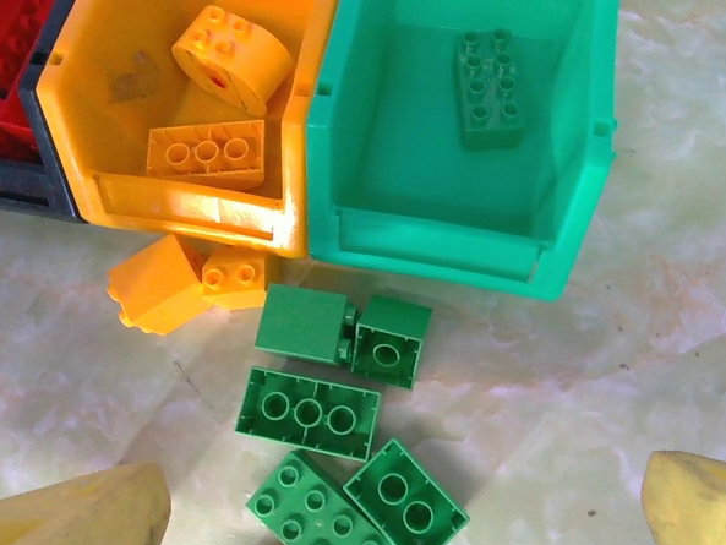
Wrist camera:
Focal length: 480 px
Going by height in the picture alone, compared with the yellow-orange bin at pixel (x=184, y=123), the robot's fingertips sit lower.
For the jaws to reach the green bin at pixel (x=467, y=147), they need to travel 3.8 centimetres to the right, 3.5 centimetres up and 20.9 centimetres forward.
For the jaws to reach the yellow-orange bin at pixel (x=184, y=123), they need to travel 13.0 centimetres to the left, 4.6 centimetres up and 23.4 centimetres forward.
